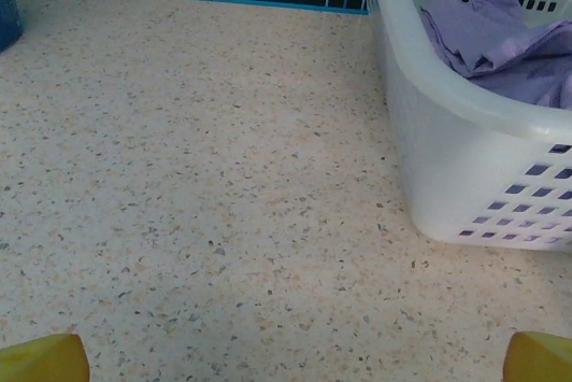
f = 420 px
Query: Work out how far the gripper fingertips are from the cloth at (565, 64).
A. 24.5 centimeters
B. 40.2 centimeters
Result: A.
